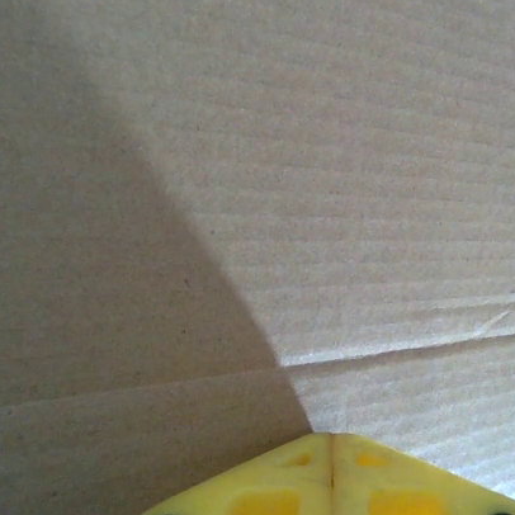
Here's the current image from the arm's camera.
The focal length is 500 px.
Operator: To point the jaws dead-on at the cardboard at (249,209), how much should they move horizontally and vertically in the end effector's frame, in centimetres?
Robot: 1.3 left and 4.7 up
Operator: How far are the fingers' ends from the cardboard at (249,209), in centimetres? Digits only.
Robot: 4.9
